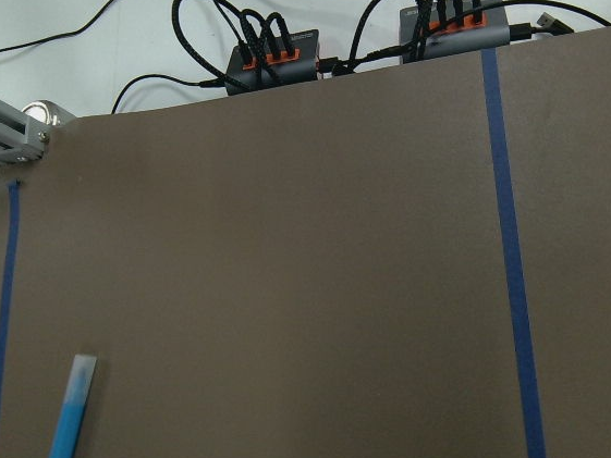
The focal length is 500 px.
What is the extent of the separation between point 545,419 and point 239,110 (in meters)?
0.307

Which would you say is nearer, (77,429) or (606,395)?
(606,395)

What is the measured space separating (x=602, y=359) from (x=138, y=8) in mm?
596

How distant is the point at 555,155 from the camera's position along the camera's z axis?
1.075 feet

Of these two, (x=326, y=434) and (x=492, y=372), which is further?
(x=326, y=434)

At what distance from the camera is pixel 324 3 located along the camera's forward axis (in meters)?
0.533

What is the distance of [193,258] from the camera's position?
1.269 feet

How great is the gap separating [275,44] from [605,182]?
313mm

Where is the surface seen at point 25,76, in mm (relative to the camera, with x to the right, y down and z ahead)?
(-347, -189, 631)

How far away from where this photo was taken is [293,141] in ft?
1.263

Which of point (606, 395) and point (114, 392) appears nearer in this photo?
point (606, 395)

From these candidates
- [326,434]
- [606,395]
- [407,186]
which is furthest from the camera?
[407,186]

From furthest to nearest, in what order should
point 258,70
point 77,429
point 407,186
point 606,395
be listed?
point 258,70 > point 77,429 > point 407,186 > point 606,395

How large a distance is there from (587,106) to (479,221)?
0.345 feet

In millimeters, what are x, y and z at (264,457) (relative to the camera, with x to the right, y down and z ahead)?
(-28, 153, 338)

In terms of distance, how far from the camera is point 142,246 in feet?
1.319

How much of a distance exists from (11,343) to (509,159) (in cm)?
41.1

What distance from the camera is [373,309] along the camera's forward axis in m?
0.339

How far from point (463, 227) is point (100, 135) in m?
0.308

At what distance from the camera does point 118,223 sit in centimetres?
41.3

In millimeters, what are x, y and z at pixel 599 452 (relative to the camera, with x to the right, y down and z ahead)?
(169, 128, 283)

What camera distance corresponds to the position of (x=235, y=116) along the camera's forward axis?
404 millimetres

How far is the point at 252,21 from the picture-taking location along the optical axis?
549 mm
